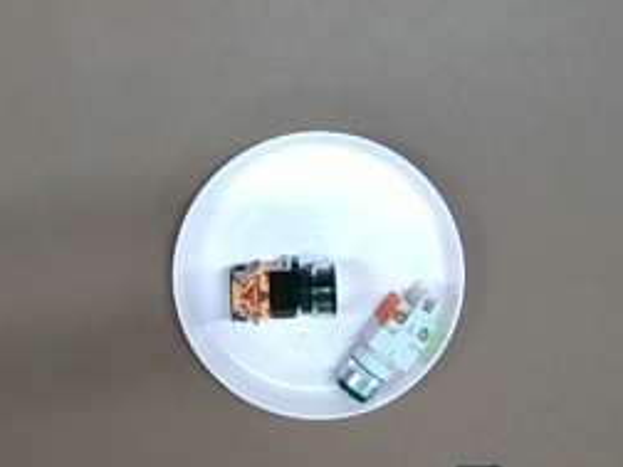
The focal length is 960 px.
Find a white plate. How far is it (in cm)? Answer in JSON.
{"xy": [315, 196], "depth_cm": 61.9}
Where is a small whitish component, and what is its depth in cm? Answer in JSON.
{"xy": [404, 327], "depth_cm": 59.2}
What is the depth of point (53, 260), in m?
0.629
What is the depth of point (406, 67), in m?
0.616
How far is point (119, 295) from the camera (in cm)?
62.9
